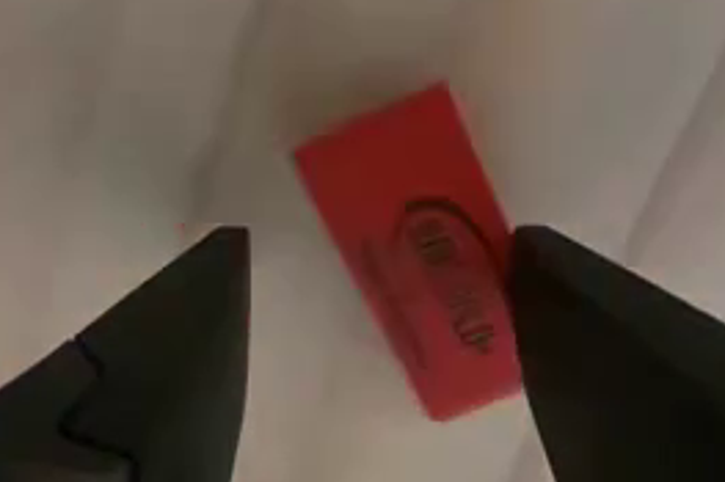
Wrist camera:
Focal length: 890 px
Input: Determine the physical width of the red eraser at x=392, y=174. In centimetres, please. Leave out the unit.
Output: 2.0
